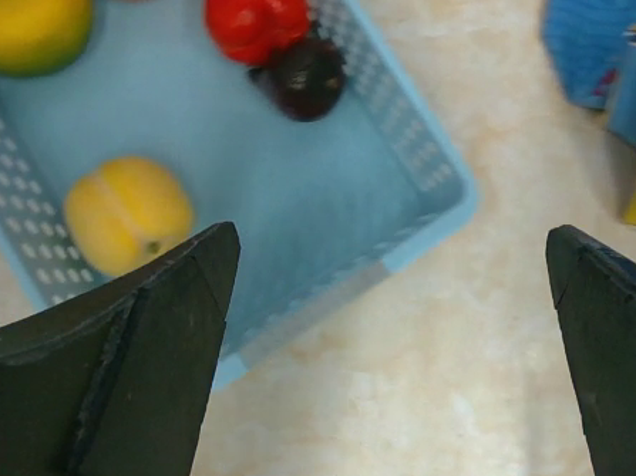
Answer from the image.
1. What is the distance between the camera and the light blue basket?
35.7 centimetres
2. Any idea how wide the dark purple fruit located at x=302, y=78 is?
4.9 centimetres
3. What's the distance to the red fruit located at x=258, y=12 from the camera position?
32.0 centimetres
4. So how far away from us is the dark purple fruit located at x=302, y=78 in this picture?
32.7 centimetres
